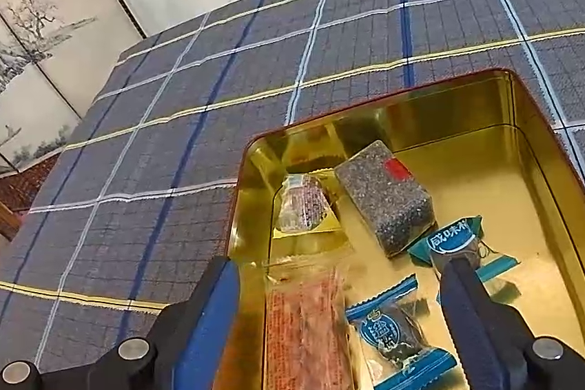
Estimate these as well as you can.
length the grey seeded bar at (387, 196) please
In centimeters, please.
About 6.1 cm.
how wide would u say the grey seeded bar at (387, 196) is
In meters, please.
About 0.035 m.
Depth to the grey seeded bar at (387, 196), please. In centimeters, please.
About 22.4 cm.
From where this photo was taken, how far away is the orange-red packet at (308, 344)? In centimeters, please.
About 18.8 cm.
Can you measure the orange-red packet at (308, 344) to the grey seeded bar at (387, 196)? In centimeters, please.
About 8.7 cm.
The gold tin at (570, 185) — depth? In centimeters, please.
About 17.7 cm.
